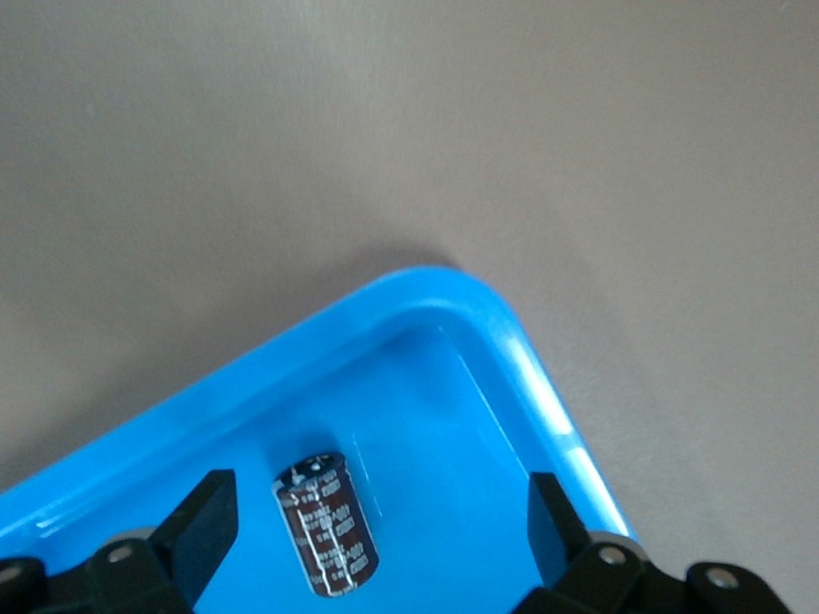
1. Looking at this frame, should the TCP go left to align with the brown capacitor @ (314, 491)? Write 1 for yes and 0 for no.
1
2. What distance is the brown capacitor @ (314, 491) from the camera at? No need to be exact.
~18 cm
